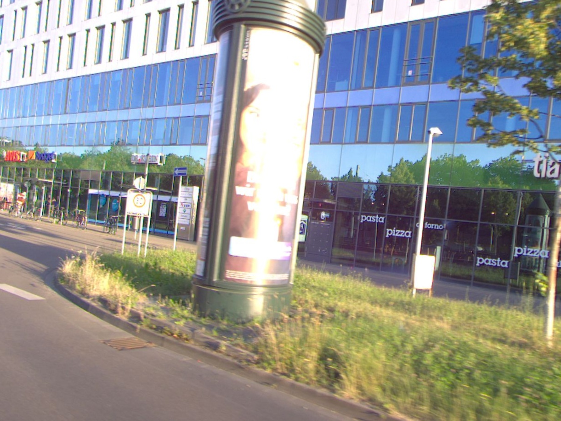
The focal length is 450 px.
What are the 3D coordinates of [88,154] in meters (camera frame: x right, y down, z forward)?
(-13.94, -3.88, 35.53)

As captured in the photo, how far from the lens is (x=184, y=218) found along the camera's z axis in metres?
27.3

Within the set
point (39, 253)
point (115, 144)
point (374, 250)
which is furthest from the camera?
point (374, 250)

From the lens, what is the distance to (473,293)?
48.6 feet

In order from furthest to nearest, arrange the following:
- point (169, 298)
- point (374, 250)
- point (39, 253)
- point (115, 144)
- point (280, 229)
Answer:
1. point (374, 250)
2. point (115, 144)
3. point (39, 253)
4. point (169, 298)
5. point (280, 229)

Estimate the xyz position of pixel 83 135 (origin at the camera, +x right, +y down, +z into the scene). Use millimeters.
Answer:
(-14507, -5323, 36197)

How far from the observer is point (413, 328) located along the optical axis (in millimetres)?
6464

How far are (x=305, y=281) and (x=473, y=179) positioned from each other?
980 cm

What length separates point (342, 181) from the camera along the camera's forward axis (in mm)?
21249

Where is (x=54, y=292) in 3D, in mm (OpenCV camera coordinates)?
(-3884, 1383, 8274)

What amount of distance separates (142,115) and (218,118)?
26.7 meters

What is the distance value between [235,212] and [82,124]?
33977 mm

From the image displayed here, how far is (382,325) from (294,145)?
278 cm

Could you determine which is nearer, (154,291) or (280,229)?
(280,229)

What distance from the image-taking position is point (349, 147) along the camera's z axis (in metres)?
21.2

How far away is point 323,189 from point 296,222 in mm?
44585

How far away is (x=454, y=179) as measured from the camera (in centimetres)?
1788

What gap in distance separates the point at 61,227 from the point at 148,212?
18760mm

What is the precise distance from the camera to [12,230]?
23.4 meters

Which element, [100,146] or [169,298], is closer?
[169,298]

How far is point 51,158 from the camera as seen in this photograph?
38.8m

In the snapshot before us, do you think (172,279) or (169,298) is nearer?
(169,298)

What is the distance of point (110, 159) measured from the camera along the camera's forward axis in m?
33.8
